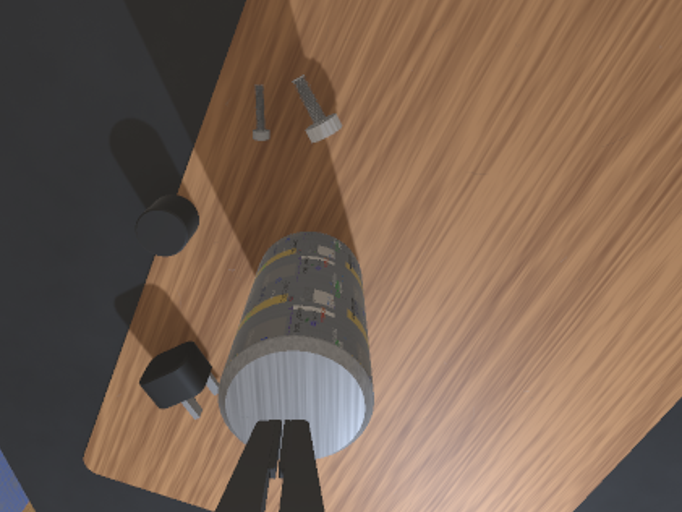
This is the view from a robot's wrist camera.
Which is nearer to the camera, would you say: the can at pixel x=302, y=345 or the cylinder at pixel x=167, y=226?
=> Should be the can.
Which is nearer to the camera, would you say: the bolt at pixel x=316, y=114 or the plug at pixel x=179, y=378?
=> Should be the bolt.
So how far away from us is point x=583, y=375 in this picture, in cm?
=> Its depth is about 34.9 cm.
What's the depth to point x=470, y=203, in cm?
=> Its depth is about 29.6 cm.
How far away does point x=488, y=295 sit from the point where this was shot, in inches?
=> It's about 12.7 in away.
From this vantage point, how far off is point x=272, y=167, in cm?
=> It's about 28.6 cm away.
